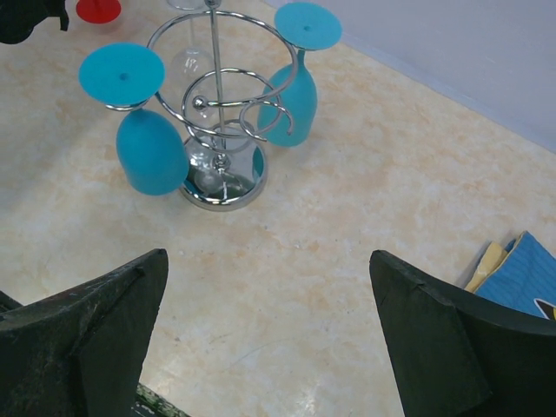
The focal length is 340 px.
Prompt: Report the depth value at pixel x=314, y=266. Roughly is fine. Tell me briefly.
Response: About 51 centimetres.

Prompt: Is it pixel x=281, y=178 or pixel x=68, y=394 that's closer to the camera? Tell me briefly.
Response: Pixel x=68, y=394.

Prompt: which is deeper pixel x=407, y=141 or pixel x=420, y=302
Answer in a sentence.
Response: Pixel x=407, y=141 lies farther out.

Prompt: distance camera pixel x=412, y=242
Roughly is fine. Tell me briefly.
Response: Approximately 55 centimetres.

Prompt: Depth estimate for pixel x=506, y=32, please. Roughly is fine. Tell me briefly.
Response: Looks like 56 centimetres.

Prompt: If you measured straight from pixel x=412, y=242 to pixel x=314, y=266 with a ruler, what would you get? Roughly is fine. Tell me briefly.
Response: 17 centimetres or so.

